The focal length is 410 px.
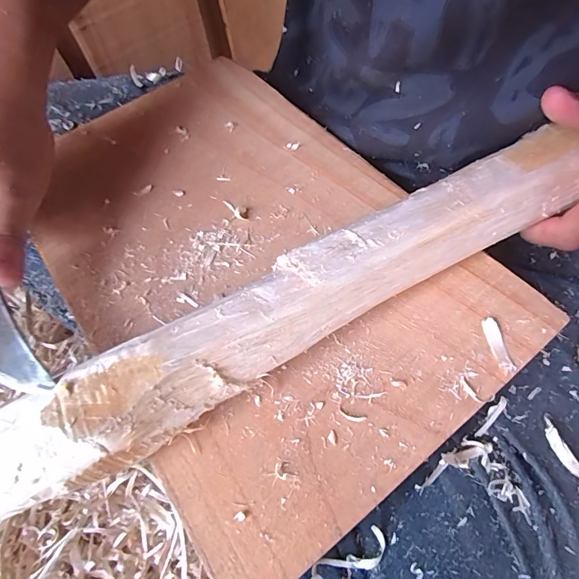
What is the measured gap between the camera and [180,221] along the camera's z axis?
10.22 inches

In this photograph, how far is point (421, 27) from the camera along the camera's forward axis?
0.218 m

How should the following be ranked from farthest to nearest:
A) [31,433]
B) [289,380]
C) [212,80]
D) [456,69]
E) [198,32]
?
[198,32]
[212,80]
[456,69]
[289,380]
[31,433]

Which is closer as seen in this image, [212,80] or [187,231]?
[187,231]

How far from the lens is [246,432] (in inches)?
7.41

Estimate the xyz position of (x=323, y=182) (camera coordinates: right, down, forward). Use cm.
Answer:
(2.3, -6.9, 26.4)

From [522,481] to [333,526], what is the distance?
0.092 meters

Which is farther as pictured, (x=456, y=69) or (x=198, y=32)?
(x=198, y=32)

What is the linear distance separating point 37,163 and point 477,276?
246mm

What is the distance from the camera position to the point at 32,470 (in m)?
0.159

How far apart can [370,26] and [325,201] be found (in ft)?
0.355

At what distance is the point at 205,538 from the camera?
0.548 ft

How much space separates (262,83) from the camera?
32.0 centimetres

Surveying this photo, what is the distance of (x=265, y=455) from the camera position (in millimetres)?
182

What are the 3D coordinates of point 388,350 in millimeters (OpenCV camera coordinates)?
(50, 31, 202)

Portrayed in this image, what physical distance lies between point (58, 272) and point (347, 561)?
0.725 feet

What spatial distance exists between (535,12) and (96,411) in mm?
257

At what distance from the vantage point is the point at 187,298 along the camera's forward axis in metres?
0.229

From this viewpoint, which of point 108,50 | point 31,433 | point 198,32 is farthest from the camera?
point 198,32

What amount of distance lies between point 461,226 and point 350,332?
0.251ft

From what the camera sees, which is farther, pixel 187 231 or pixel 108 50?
pixel 108 50

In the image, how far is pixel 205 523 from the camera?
0.557 feet

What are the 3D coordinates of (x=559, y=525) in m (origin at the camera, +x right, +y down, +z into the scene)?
(0.122, 0.107, 0.175)
